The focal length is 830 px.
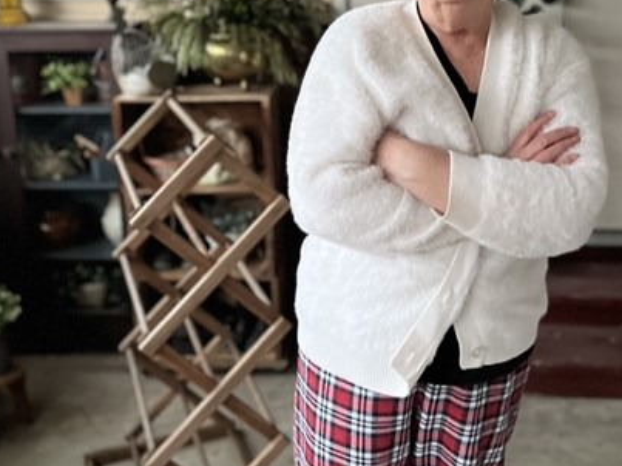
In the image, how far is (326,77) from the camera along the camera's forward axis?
3.81 feet

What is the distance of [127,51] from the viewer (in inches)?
103

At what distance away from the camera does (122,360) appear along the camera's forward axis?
118 inches

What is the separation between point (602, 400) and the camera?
2.71 metres

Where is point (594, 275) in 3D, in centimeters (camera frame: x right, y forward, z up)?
(102, 303, -15)

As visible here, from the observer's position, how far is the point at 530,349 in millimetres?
1344

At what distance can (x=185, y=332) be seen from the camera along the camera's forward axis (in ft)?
9.60

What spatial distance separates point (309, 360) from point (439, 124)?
45 centimetres

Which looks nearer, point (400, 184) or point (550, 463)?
point (400, 184)

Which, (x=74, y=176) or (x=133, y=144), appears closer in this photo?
(x=133, y=144)

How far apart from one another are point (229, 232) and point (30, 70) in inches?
35.0

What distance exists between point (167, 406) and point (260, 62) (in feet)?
3.58

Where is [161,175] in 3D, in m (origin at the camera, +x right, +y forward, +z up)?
(-0.48, 2.64, 0.19)

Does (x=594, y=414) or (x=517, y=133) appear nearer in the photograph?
(x=517, y=133)

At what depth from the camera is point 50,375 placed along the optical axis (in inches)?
114

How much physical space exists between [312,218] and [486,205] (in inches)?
9.4

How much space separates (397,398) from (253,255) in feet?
5.24

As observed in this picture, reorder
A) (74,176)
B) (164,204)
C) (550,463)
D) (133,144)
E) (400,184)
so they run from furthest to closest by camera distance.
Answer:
(74,176) > (550,463) > (133,144) > (164,204) > (400,184)

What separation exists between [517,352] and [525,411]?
1462mm

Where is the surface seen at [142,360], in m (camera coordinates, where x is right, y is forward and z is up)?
(-0.49, 2.43, -0.37)

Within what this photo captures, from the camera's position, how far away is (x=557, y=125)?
1.16 metres

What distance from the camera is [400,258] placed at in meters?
1.21

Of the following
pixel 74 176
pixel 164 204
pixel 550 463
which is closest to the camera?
pixel 164 204
